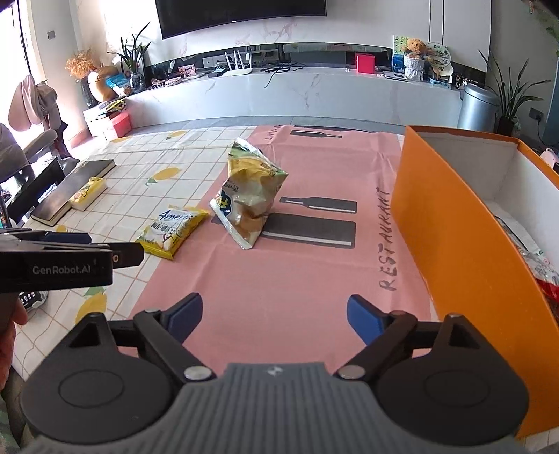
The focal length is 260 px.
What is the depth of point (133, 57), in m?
1.552
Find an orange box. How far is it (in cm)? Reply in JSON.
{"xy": [474, 271], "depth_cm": 15.1}
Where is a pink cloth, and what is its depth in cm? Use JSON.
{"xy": [276, 298], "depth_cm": 24.1}
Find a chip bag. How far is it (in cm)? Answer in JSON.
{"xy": [243, 202], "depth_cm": 28.6}
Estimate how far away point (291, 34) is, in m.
1.398
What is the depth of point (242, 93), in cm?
156.2
